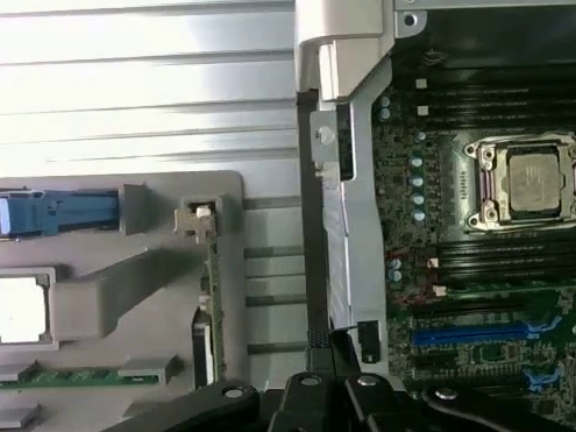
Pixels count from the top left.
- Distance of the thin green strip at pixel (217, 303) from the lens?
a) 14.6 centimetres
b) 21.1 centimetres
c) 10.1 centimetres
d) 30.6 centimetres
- d
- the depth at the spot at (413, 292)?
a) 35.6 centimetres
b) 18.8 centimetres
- a
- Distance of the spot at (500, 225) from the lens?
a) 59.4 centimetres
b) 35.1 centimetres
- b
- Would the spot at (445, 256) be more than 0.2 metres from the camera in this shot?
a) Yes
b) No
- a
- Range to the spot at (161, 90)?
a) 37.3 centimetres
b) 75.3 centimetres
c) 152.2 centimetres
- a
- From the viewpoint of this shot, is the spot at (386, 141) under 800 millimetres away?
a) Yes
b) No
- a
